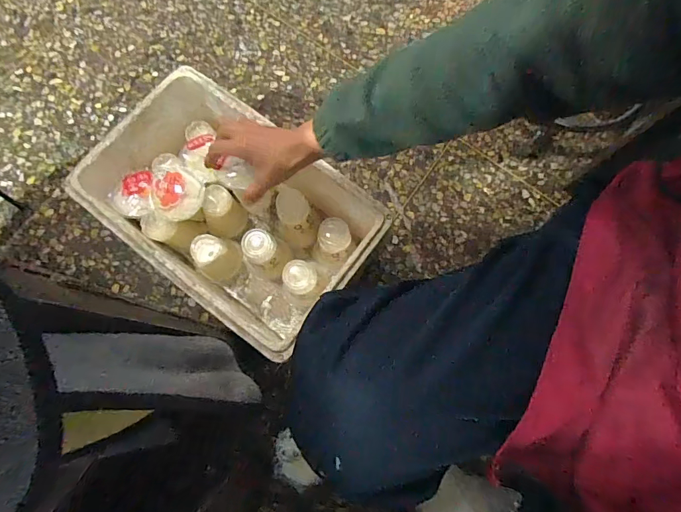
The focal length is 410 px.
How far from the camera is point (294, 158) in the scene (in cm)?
54.2

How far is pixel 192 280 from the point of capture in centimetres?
62.2

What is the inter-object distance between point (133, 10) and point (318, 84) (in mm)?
484

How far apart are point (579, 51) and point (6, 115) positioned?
43.63 inches

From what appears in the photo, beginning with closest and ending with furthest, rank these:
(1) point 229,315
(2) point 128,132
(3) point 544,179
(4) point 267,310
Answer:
(1) point 229,315, (2) point 128,132, (4) point 267,310, (3) point 544,179

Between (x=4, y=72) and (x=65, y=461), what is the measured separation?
88.2 cm

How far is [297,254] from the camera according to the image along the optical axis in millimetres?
810

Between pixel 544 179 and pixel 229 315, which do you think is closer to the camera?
pixel 229 315

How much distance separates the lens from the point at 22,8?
3.194ft

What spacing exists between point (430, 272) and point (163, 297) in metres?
0.532

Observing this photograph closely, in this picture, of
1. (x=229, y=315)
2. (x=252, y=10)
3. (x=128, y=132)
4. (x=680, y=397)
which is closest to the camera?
(x=680, y=397)

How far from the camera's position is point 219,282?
79.4 cm

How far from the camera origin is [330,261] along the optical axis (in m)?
0.773

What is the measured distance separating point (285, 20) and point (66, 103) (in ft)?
1.730

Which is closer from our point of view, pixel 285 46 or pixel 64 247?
pixel 64 247

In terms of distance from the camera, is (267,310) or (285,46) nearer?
(267,310)

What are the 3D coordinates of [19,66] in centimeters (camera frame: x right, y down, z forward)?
(-72.8, -42.9, 93.7)

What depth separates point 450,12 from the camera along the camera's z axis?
0.977 m

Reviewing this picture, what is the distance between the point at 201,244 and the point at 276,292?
0.568 ft

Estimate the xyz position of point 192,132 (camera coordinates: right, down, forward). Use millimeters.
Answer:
(-273, -227, 762)

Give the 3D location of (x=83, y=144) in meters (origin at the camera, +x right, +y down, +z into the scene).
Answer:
(-0.558, -0.242, 0.897)

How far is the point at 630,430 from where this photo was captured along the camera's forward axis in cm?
35.3

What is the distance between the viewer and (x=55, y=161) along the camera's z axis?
88.5cm
